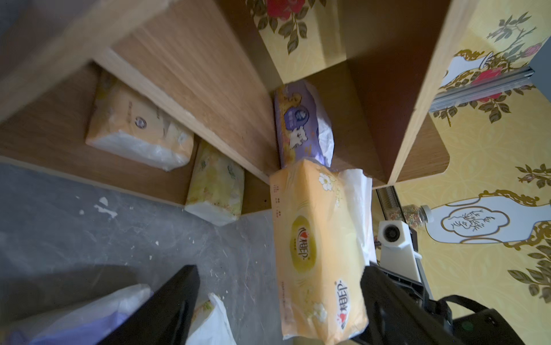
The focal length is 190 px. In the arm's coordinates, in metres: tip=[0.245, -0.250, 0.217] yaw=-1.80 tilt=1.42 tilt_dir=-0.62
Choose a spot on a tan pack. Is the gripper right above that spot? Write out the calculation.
Tan pack: pixel (137, 128)
Spot straight below the gripper: (36, 301)
Offset right in the image ≈ -0.034 m (measured in the arm's xy plane; from this camera angle, the point appears right of the landing spot)
Offset up in the image ≈ 0.132 m
Image right, in the arm's axes = (cos(yaw), sin(yaw)) = (cos(-1.80), sin(-1.80)) = (-0.227, -0.974)
Image up, in the arm's axes = (-sin(yaw), cos(yaw)) = (0.974, -0.227)
Move = offset right · image right + offset up · image up = -0.034 · (-0.227, -0.974) + 0.132 · (0.974, -0.227) = (0.136, 0.003) m
New position = tip + move = (0.245, -0.250) + (0.136, 0.003) = (0.381, -0.247) m
Length of the move = √(0.136² + 0.003²) = 0.136 m
Lined up (within 0.02 m)? 0.136 ≥ 0.02, so no
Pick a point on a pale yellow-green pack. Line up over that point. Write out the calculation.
Pale yellow-green pack: pixel (214, 185)
Spot straight below the gripper: (36, 301)
Offset right in the image ≈ 0.088 m
Offset up in the image ≈ 0.144 m
Image right, in the arm's axes = (cos(yaw), sin(yaw)) = (cos(-1.80), sin(-1.80)) = (-0.227, -0.974)
Image up, in the arm's axes = (-sin(yaw), cos(yaw)) = (0.974, -0.227)
Move = offset right · image right + offset up · image up = 0.088 · (-0.227, -0.974) + 0.144 · (0.974, -0.227) = (0.120, -0.118) m
New position = tip + move = (0.245, -0.250) + (0.120, -0.118) = (0.365, -0.368) m
Length of the move = √(0.120² + (-0.118)²) = 0.168 m
Lined up to begin with (within 0.02 m)? 0.168 ≥ 0.02, so no
